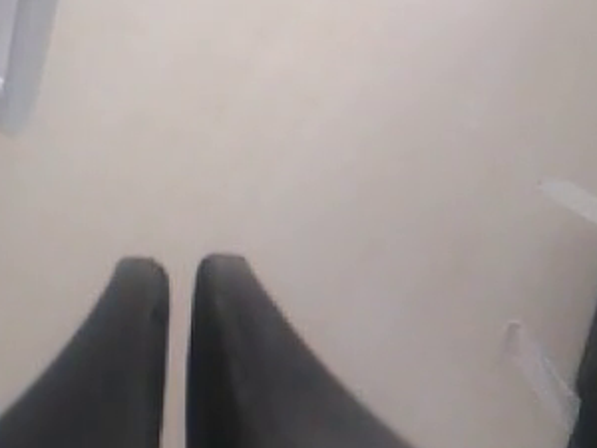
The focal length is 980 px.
The distance from the camera to the spot at pixel x=484, y=210 minus the distance to the spot at pixel x=221, y=323 comes out to 48 cm.
Relative to the camera, the spot at pixel x=504, y=409 sits at a depth of 52 cm.
In the real scene, the spot at pixel x=484, y=210 and the spot at pixel x=86, y=24 are separated by 26 cm, point to point.
Comparing the spot at pixel x=102, y=188 with the spot at pixel x=478, y=96, the object at greater depth is the spot at pixel x=478, y=96.
The distance from the spot at pixel x=259, y=104 to the spot at pixel x=504, y=409 is 21 cm.
Seen from the camera, the spot at pixel x=259, y=104 lies at a depth of 57 cm.
The real-world distance between the spot at pixel x=478, y=96 and the spot at pixel x=102, y=188 is approximately 26 cm.
